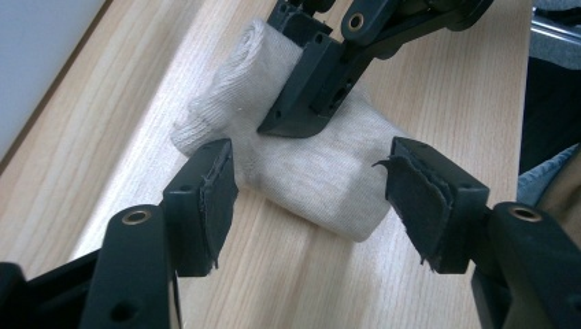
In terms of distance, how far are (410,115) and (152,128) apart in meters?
0.122

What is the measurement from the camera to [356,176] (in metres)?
0.106

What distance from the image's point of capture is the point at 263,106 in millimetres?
101

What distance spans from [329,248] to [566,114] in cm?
23.3

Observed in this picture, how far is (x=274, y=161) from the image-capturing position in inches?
4.40

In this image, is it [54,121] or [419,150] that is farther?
[54,121]

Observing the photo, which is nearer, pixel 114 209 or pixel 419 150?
pixel 419 150

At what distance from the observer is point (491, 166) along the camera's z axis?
13.8 centimetres

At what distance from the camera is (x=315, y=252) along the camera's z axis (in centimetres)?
12.3

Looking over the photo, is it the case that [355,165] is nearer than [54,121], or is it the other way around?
[355,165]

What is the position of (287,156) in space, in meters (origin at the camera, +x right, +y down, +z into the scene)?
(-0.001, -0.003, 0.112)

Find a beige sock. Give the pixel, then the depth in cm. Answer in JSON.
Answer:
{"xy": [308, 170], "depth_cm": 11.1}

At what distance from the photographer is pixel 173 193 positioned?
0.064m

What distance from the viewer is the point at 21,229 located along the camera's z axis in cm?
12.1

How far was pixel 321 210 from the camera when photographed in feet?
0.362

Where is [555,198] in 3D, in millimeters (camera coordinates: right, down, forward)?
(180, 23, 199)

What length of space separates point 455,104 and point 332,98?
8.3 cm
